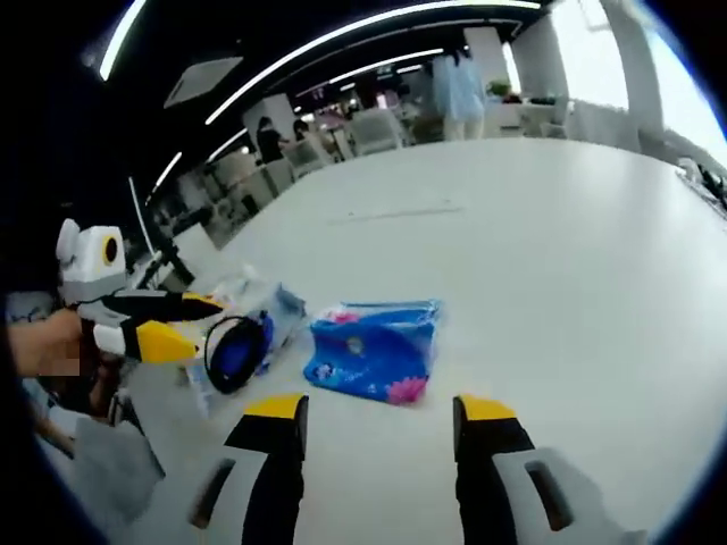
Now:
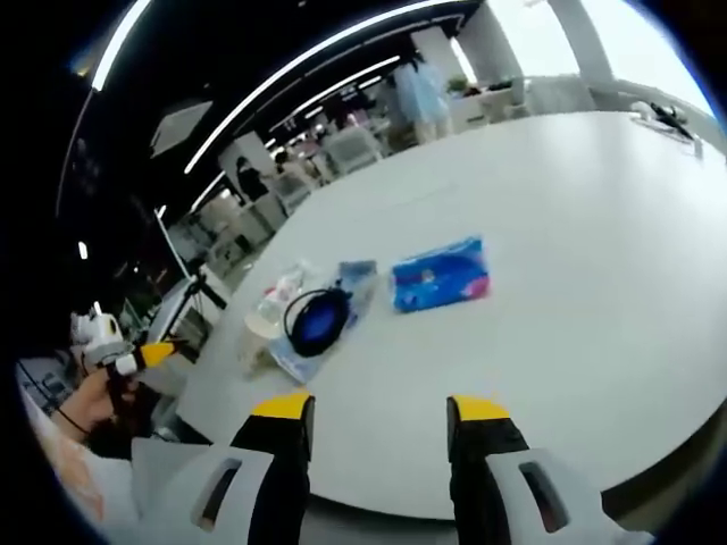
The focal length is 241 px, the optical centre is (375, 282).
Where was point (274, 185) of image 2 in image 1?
[288, 153]
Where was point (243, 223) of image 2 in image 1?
[253, 183]
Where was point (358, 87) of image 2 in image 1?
[395, 71]
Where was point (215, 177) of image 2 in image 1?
[236, 133]
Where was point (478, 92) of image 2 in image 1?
[519, 101]
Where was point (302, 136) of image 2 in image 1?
[332, 107]
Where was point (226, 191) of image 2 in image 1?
[245, 148]
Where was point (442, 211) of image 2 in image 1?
[421, 242]
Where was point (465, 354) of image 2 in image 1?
[353, 475]
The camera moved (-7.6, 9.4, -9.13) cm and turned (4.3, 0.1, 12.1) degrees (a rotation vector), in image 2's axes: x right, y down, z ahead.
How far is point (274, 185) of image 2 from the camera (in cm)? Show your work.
In image 1: (288, 153)
Lens distortion: too large to triangulate
Estimated depth ≈ 260.1 cm
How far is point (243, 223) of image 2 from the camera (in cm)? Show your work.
In image 1: (253, 183)
Lens distortion: too large to triangulate
Estimated depth ≈ 371.6 cm
